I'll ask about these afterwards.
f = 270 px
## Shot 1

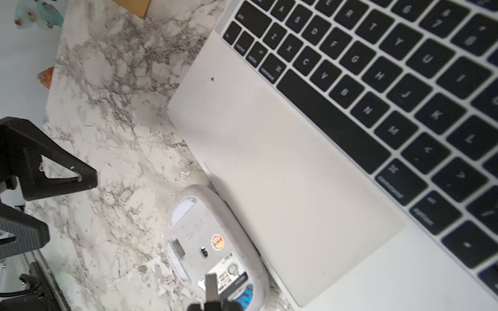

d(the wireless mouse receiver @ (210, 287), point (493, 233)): 14.1 cm
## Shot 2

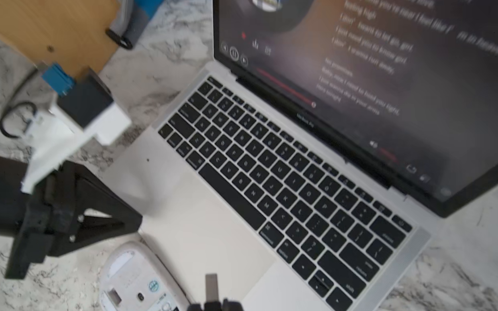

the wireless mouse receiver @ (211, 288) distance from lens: 9.4 cm
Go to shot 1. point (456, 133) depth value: 16.1 cm
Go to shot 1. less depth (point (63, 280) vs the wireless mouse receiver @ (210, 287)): The wireless mouse receiver @ (210, 287)
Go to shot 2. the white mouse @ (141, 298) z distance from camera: 24.3 cm
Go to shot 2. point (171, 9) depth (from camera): 43.4 cm
